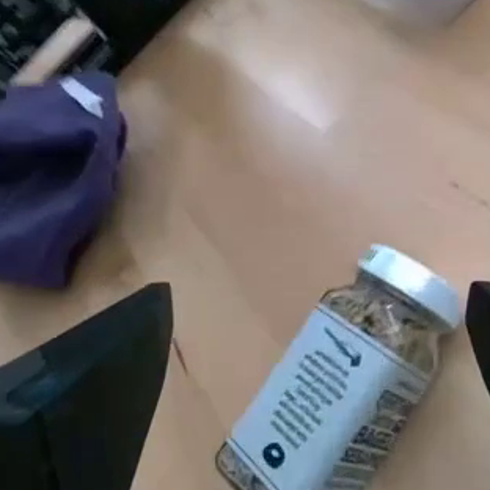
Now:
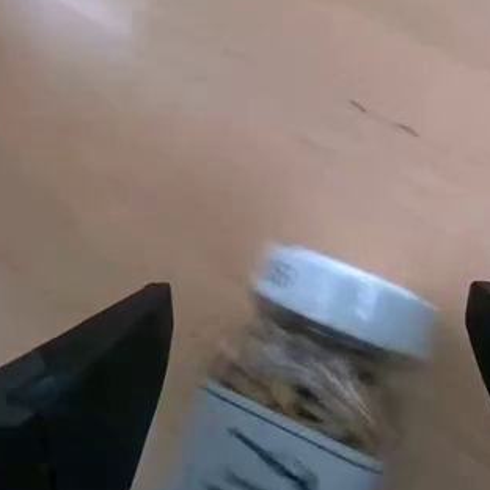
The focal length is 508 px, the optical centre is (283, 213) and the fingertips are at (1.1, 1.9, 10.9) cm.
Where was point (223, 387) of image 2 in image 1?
[327, 308]
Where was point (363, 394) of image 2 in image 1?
[401, 328]
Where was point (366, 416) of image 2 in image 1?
[400, 338]
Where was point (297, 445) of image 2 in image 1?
[357, 340]
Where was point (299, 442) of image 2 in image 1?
[358, 339]
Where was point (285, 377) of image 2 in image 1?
[360, 309]
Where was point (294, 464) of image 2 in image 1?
[352, 349]
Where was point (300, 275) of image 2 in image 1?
[382, 257]
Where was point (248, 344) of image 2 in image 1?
[345, 291]
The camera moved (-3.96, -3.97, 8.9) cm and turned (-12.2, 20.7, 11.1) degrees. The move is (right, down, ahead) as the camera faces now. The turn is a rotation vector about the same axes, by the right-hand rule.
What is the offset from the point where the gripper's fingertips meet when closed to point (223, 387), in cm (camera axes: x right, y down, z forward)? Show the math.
In image 1: (327, 308)
Lens distortion: small
Without the rotation = (327, 308) rotated by (12.2, -20.7, -11.1) degrees = (148, 207)
Parallax in y = 207 − 387 = -180 px
Pixels from centre = 207 − 213 = -6 px
Depth = (focal length × move down − pixels from centre × move ahead) ÷ parallax = (508 × (-3.97) − (-6) × 8.9) ÷ (-180) = (-2016.76 − (-53.4)) ÷ (-180) = -1963.36 ÷ (-180) = 10.9 cm
Right of the camera = (x − centre x) × depth ÷ focal length = (223 − 283) × 10.9 ÷ 508 = -1.3 cm
Down from the camera = (y − centre y) × depth ÷ focal length = (387 − 213) × 10.9 ÷ 508 = 3.7 cm
Offset = (right, down, depth) − fingertips = (-1.3, 3.7, 10.9) − (1.1, 1.9, 10.9) = (-2.4, 1.8, 0.0) cm
Would closing now pinch that exact spot? maybe
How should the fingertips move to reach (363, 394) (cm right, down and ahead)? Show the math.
In image 1: (401, 328)
Lens distortion: small
Without the rotation = (401, 328) rotated by (12.2, -20.7, -11.1) degrees = (224, 210)
Parallax in y = 210 − 394 = -184 px
Pixels from centre = 210 − 213 = -3 px
Depth = (focal length × move down − pixels from centre × move ahead) ÷ parallax = (508 × (-3.97) − (-3) × 8.9) ÷ (-184) = (-2016.76 − (-26.7)) ÷ (-184) = -1990.06 ÷ (-184) = 10.8 cm
Right of the camera = (x − centre x) × depth ÷ focal length = (363 − 283) × 10.8 ÷ 508 = 1.7 cm
Down from the camera = (y − centre y) × depth ÷ focal length = (394 − 213) × 10.8 ÷ 508 = 3.8 cm
Offset = (right, down, depth) − fingertips = (1.7, 3.8, 10.8) − (1.1, 1.9, 10.9) = (0.6, 1.9, -0.1) cm
Would closing now pinch that exact spot? no
